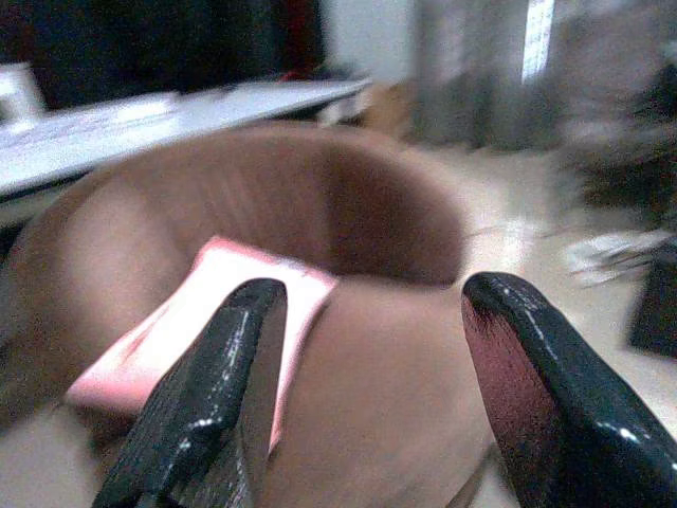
Prompt: How far away from the viewer does the point at [145, 193] sit (centimeters)? Number only.
Response: 87.1

Prompt: Estimate the distance from the camera to the point at [131, 195]. Measure in centimeters. Number only.
Response: 85.7

Prompt: the depth at the point at [255, 167] (centimeters)? Number only.
Response: 97.0

Prompt: Can you estimate how far the point at [323, 272] is from the point at [255, 167] (centimeters)? Number only.
Response: 28.8

Prompt: How far would I have to move to get from the point at [358, 463] to the point at [131, 195] in a straight line (centimeters)? Number only.
Response: 65.2

